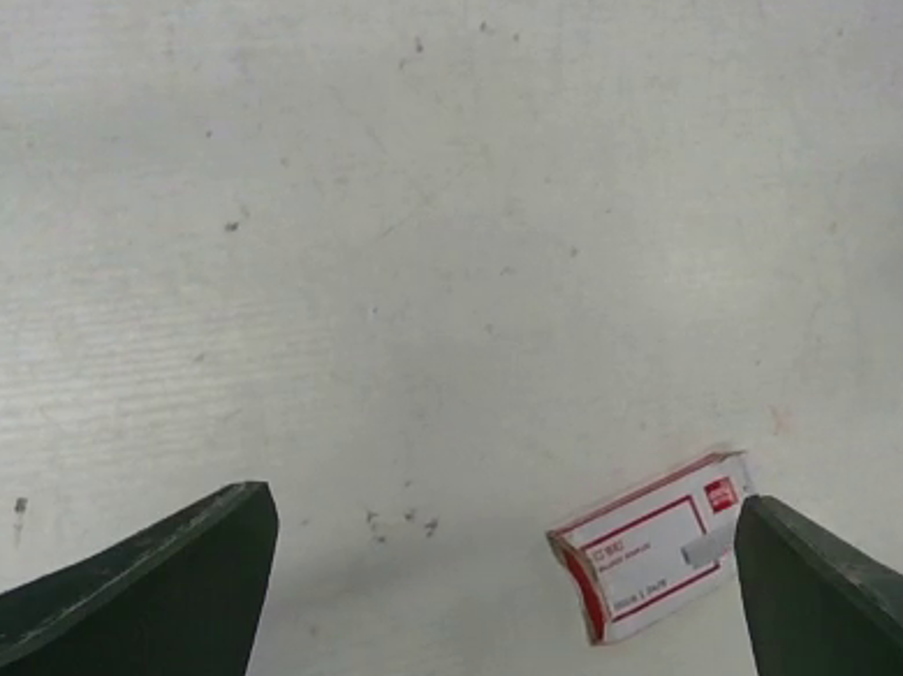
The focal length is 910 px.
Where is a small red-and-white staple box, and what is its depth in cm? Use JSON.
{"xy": [642, 554], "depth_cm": 30.2}
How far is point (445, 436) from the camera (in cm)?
28.5
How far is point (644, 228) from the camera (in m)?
0.314
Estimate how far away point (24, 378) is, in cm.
24.8
